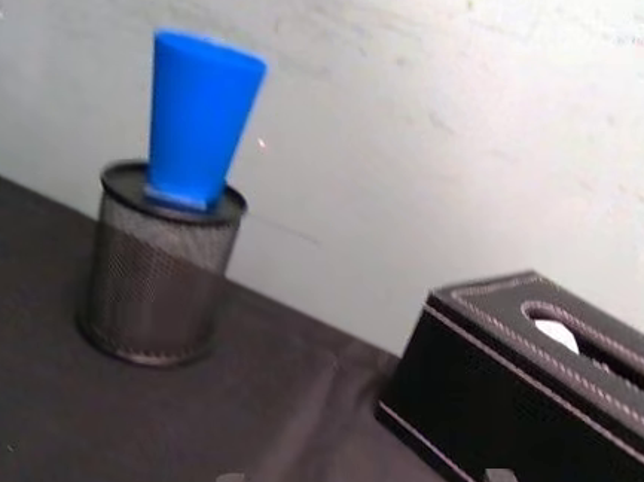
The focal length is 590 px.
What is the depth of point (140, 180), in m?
0.343
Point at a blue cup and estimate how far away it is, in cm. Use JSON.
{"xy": [208, 82], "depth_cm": 30.0}
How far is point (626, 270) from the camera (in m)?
0.608
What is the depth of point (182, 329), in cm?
34.7
